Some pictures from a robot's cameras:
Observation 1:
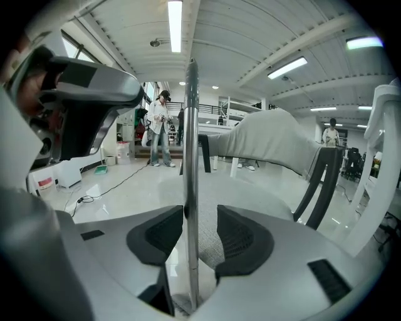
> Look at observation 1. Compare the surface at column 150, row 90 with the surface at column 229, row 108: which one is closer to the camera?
the surface at column 229, row 108
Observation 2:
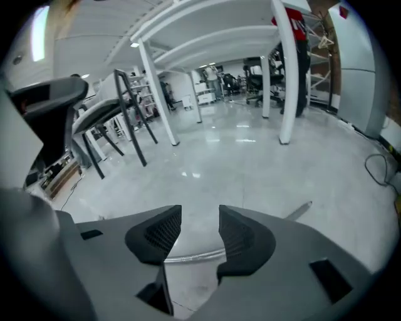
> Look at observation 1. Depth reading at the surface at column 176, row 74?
2.49 m
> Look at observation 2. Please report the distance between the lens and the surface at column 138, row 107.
0.59 m
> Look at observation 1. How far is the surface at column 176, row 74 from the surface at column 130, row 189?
3.53 m
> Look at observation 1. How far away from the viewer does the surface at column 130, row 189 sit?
0.94 m
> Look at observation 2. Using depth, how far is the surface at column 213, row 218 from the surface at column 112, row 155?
1.48 m
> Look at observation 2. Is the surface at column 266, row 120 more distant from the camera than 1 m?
nope
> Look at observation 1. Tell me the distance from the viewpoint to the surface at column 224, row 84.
2.98 m
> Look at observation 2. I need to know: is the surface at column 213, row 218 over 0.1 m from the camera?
yep
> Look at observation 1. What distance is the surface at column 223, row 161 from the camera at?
2.74 m
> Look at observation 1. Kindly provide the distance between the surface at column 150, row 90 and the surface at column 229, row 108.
4.94 m
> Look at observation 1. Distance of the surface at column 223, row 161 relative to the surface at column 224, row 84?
2.90 m
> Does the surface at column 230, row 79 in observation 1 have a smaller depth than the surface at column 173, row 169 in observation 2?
nope
